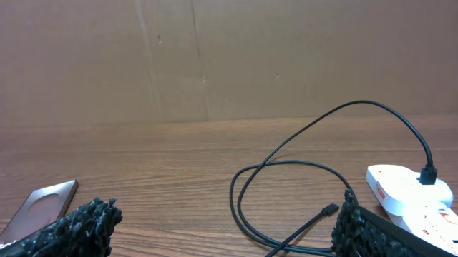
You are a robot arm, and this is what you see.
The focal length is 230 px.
How far are the tips of the gripper jaws from the connector seen at (428, 175), in inches? 11.2in
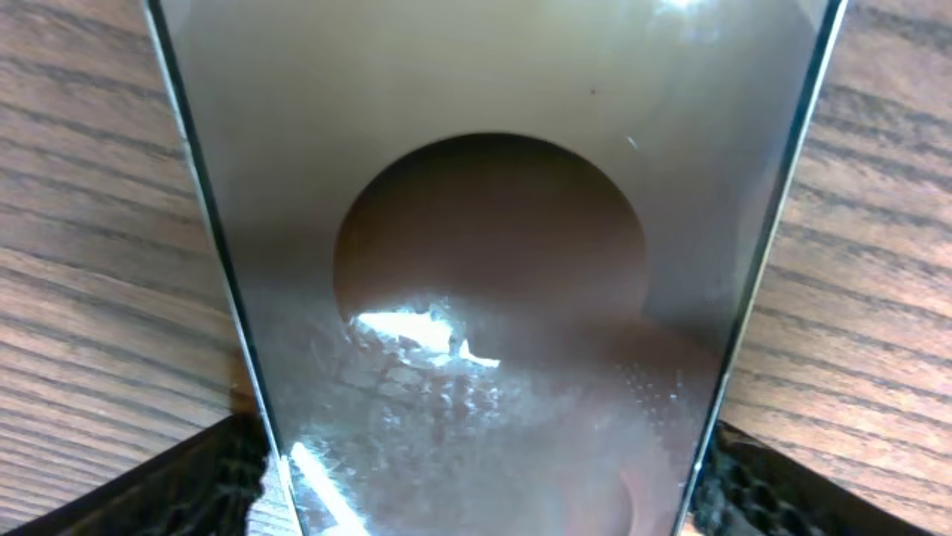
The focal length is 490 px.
How far are the tips of the gripper jaws from the phone, in inches? 2.2in
